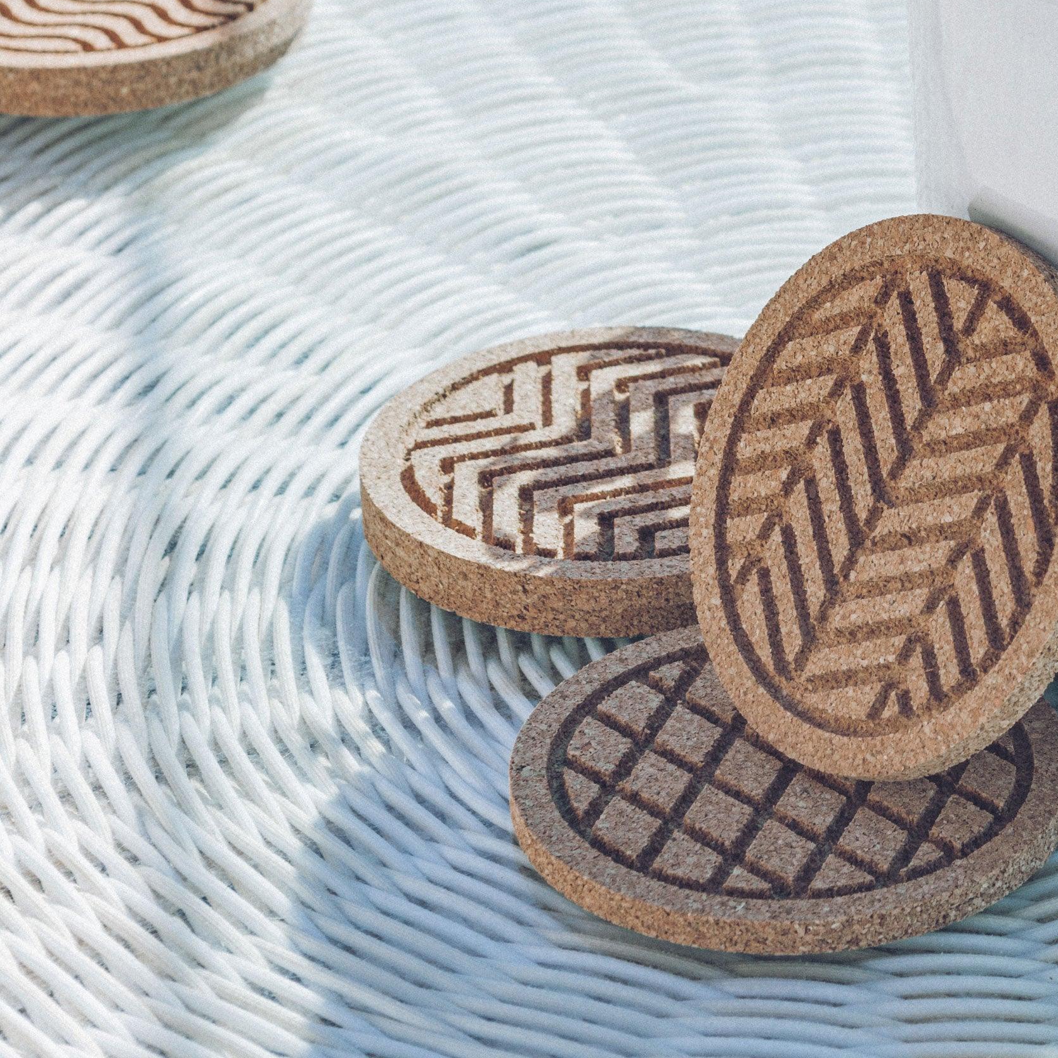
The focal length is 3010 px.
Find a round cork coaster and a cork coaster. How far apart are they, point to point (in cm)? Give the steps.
Round cork coaster: at (906, 500), depth ~ 54.0 cm
Cork coaster: at (763, 816), depth ~ 53.2 cm
Gap across the image ~ 6.1 cm
Depth gap = 54.0 - 53.2 = 0.8 cm
Straight-line distance = sqrt(gap across the image**2 + depth gap**2) = sqrt(6.1**2 + 0.8**2) = 6.2 cm
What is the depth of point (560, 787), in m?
0.544
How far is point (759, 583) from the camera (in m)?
0.553
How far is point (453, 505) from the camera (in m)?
0.611
